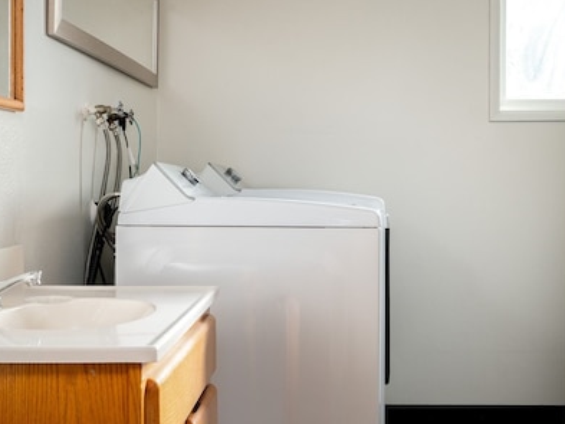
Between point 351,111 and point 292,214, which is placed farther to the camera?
point 351,111

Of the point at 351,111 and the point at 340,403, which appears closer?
the point at 340,403

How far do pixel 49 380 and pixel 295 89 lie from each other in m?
2.18

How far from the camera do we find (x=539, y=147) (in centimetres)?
303

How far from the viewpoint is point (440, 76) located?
10.0ft

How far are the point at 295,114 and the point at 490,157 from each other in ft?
2.96

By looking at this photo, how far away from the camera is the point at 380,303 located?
2128mm

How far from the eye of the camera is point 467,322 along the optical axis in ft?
10.1

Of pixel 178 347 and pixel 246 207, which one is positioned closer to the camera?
pixel 178 347

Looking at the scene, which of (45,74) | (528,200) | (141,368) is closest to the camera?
(141,368)

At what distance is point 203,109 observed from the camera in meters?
3.14

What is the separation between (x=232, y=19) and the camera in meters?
3.11

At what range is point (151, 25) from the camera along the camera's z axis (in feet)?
9.83

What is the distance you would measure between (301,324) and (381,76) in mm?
1409

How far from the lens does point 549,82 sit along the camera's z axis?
3.11 metres

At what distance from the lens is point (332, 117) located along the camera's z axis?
10.1ft

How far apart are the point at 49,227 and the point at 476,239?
1860 millimetres

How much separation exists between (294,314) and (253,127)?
49.0 inches

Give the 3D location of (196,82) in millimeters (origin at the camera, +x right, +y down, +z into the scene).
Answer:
(-388, -586, 3139)

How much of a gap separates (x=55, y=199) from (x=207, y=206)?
0.45 meters

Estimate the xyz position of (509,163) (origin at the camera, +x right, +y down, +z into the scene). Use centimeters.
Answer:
(102, -22, 304)

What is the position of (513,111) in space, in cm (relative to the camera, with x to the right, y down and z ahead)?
(104, -45, 302)

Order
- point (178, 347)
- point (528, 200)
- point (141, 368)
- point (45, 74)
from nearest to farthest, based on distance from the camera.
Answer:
point (141, 368) → point (178, 347) → point (45, 74) → point (528, 200)
